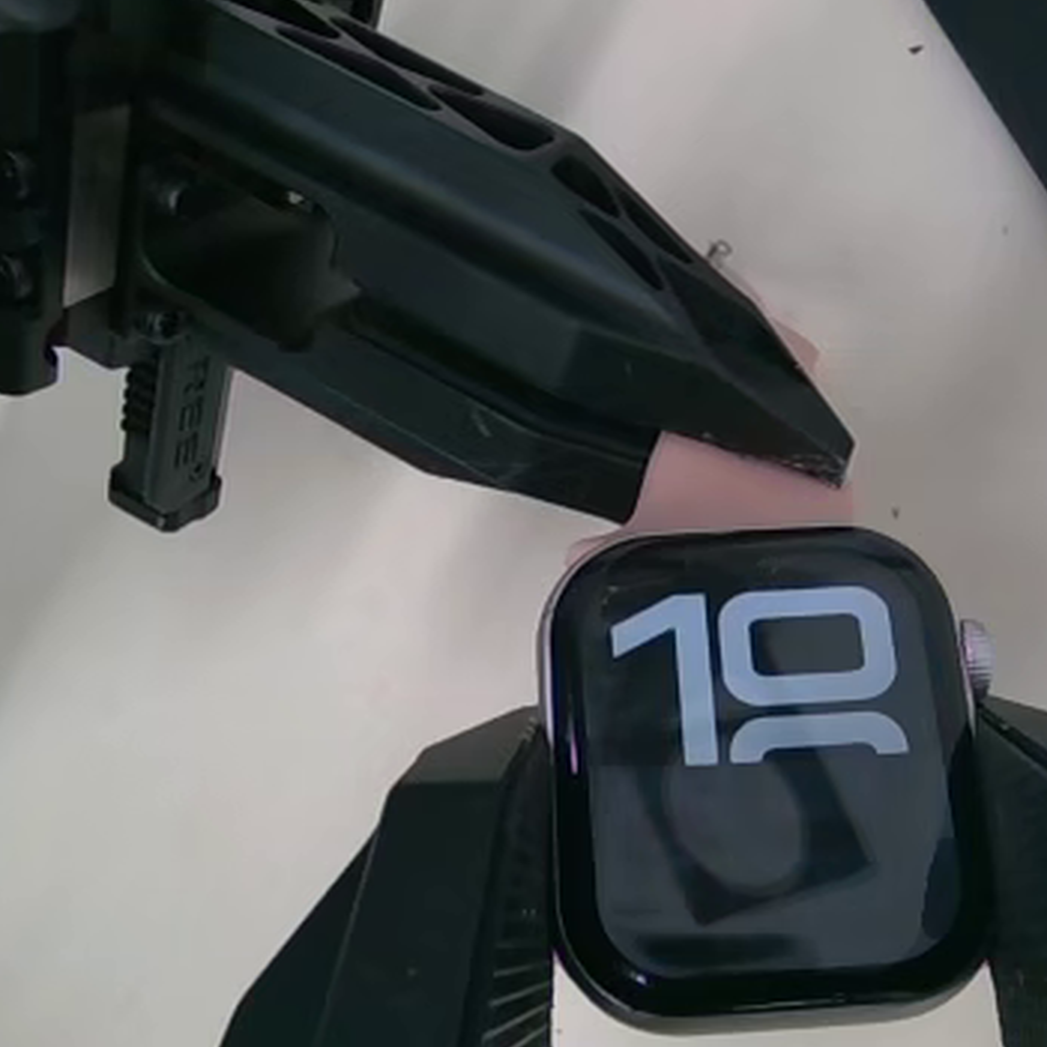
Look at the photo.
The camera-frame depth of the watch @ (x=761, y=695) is 9.1 cm.
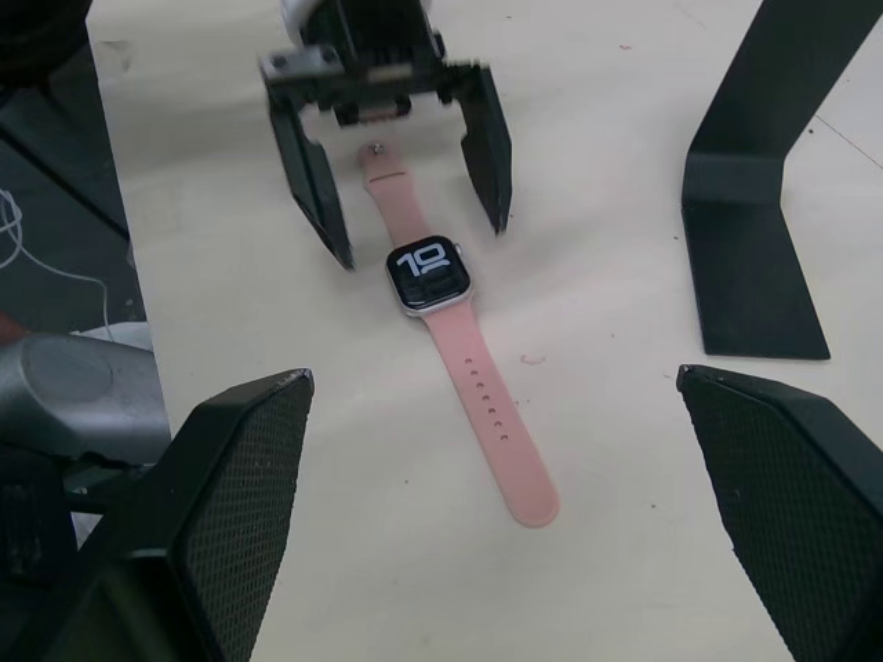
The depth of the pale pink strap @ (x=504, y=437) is 23.6 cm.
